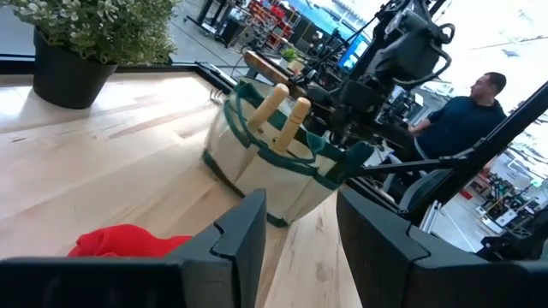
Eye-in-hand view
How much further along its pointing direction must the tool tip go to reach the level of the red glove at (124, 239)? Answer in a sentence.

The forward offset of the red glove at (124, 239) from the gripper's fingertips along the tool axis is 0.072m.

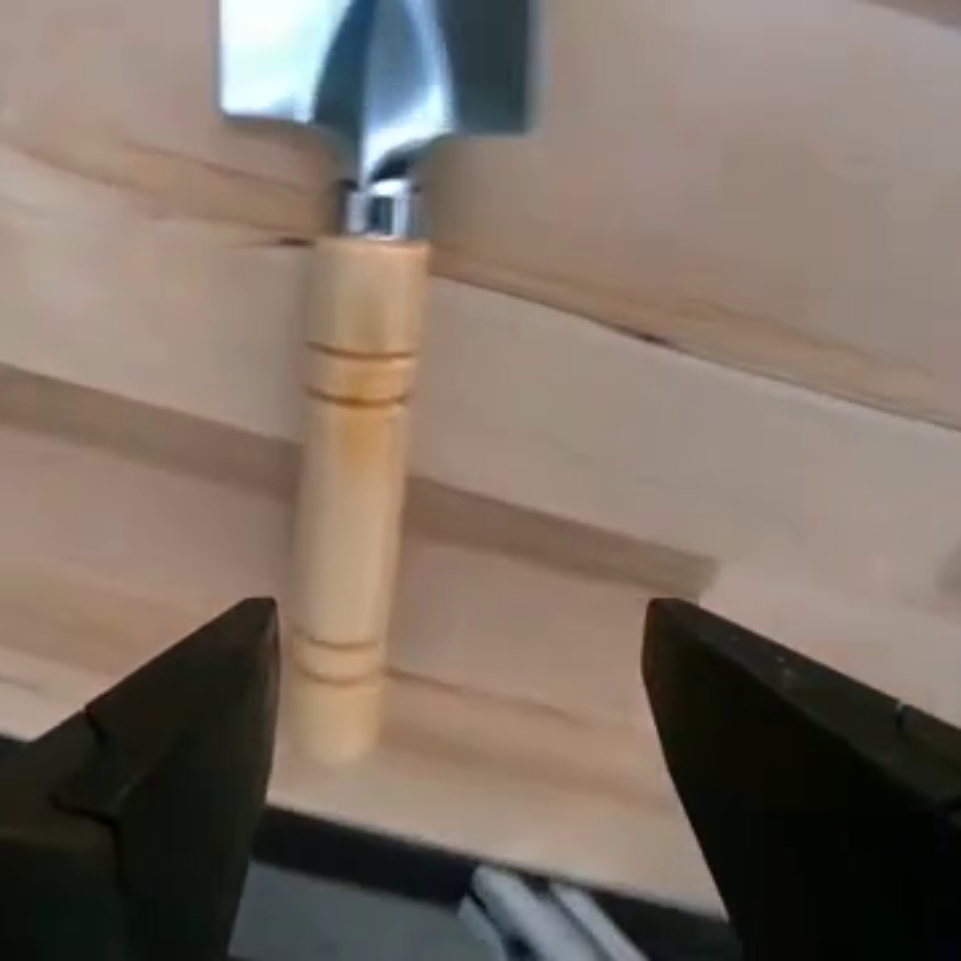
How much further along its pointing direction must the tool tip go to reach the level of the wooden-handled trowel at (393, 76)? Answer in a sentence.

The forward offset of the wooden-handled trowel at (393, 76) from the gripper's fingertips along the tool axis is 0.044m.

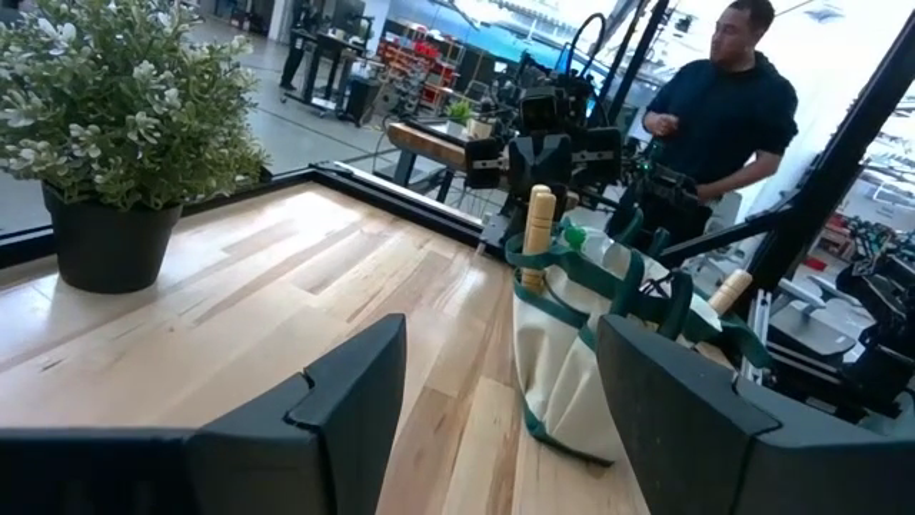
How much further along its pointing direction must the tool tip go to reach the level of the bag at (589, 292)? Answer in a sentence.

The forward offset of the bag at (589, 292) from the gripper's fingertips along the tool axis is 0.231m.

